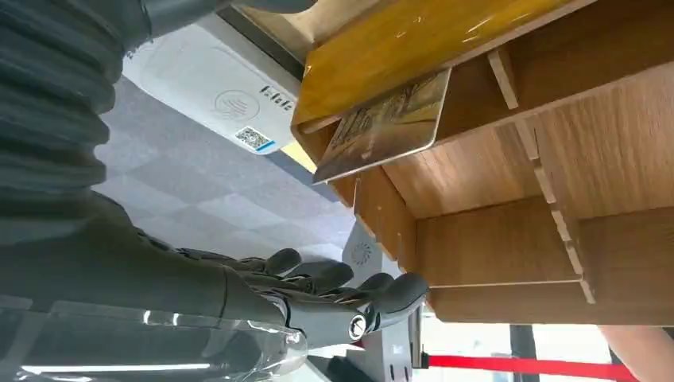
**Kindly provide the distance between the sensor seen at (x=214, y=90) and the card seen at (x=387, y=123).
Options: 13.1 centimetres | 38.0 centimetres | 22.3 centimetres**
13.1 centimetres

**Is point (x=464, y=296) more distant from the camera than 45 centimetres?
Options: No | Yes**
No

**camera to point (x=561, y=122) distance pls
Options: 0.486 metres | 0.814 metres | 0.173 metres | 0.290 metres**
0.173 metres

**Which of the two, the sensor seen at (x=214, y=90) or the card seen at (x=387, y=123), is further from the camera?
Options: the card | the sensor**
the sensor

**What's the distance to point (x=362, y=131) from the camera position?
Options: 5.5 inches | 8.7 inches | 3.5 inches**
5.5 inches

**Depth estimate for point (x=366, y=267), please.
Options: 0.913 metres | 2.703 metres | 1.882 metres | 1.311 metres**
1.311 metres

